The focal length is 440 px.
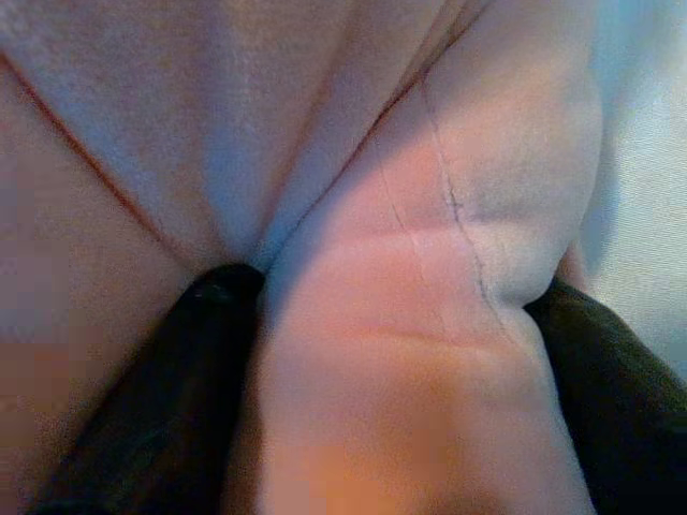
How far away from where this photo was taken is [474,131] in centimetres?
6.9

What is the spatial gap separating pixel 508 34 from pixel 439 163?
25 millimetres

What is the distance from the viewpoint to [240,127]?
0.212 feet

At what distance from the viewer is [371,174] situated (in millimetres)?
74

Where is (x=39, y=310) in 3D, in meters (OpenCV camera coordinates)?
(-0.043, 0.007, 0.062)

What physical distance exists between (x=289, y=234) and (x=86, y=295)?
3.5cm

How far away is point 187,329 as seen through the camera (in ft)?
0.236

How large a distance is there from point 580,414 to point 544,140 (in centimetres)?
4.2

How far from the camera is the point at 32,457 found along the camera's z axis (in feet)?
0.204

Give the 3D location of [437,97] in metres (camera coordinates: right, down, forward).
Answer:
(0.015, -0.026, 0.072)

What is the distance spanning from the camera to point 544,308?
2.89 inches

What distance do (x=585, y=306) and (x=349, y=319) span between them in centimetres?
3.8

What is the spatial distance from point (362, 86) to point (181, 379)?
0.168 feet

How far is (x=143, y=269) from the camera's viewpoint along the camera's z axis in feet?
0.242

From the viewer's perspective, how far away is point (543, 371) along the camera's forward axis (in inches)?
2.63

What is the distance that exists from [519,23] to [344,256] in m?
0.048

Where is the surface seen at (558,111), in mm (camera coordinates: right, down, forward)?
(35, -24, 71)

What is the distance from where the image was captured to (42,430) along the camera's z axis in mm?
63
